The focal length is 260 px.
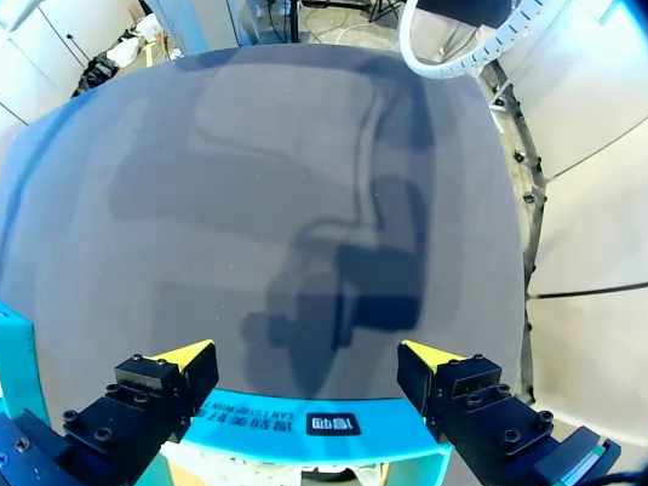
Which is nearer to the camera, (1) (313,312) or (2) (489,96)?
(1) (313,312)

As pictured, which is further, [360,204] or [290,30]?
[290,30]

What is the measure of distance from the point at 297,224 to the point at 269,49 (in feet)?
1.304

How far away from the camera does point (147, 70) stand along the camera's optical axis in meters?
0.401

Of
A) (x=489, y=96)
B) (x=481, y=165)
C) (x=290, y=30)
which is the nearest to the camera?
(x=481, y=165)

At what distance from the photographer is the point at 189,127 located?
36.6cm

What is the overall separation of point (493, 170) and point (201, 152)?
1.668 ft

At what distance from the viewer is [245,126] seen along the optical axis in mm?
370

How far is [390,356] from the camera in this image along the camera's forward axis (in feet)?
1.021

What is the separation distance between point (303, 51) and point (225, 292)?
18.81 inches

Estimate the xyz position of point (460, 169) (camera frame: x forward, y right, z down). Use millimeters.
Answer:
(378, 233, -125)

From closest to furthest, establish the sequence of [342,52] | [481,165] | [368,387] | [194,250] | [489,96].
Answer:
1. [368,387]
2. [194,250]
3. [481,165]
4. [342,52]
5. [489,96]

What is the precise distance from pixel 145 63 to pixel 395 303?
2431 mm

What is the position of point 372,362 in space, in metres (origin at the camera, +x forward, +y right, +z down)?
(0.308, 0.066, 0.157)

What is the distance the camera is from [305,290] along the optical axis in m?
0.324

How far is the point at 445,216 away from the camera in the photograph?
14.07 inches

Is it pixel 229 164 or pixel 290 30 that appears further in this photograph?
pixel 290 30

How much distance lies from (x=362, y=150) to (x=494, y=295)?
0.309m

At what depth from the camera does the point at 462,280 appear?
0.339m

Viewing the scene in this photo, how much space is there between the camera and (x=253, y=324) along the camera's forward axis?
311 mm

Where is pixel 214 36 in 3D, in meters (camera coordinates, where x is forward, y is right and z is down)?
(0.597, -0.353, -0.702)

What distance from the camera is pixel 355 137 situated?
375 mm

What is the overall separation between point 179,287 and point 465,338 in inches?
16.56
